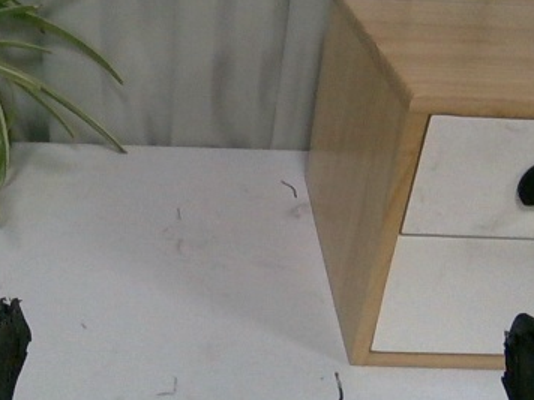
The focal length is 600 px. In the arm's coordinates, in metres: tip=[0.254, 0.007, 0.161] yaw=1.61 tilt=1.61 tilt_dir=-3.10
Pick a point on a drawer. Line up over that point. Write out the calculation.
Drawer: at (473, 176)
Spot straight below the gripper: below the image
Gap right in the image ≈ 0.152 m
Gap up in the image ≈ 0.225 m
Image right, in the arm's axes = (cos(yaw), sin(yaw)) = (cos(1.61), sin(1.61)) = (-0.039, 0.999)
Image up, in the arm's axes = (-sin(yaw), cos(yaw)) = (-0.999, -0.039)
Move = gap right × image right + gap up × image up = 0.152 × (-0.039, 0.999) + 0.225 × (-0.999, -0.039) = (-0.231, 0.143) m
Goal = tip + move = (0.254, 0.007) + (-0.231, 0.143) = (0.023, 0.150) m
Length of the move = √((-0.231)² + 0.143²) = 0.272 m
Lined up before moving (within 0.02 m)? 0.272 ≥ 0.02, so no
